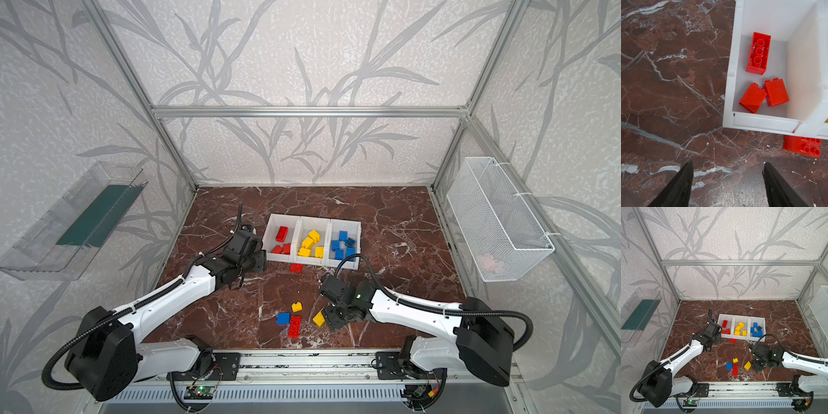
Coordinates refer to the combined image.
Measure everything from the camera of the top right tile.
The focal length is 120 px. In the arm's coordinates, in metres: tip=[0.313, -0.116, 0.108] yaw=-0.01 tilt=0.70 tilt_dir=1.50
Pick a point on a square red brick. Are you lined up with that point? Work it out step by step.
Square red brick: at (801, 146)
Where the gripper would land if lowered straight down: (723, 150)
Offset right in the picture ≈ 0.121 m
Offset up in the picture ≈ 0.007 m
Picture right, in the arm's axes = (cos(yaw), sin(yaw)) = (cos(-0.01), sin(-0.01)) = (1.000, -0.010)
Picture up, in the arm's axes = (-sin(yaw), cos(yaw)) = (0.010, 1.000)
Move = offset right * picture right + offset up * picture up = 0.121 * (1.000, -0.010) + 0.007 * (0.010, 1.000) = (0.121, 0.006) m
Goal = tip + move = (0.313, -0.116) + (0.121, 0.006) = (0.434, -0.110) m
Length of the move = sqrt(0.121^2 + 0.006^2) = 0.121 m
Lined up (within 0.02 m)? 0.121 >= 0.02, so no
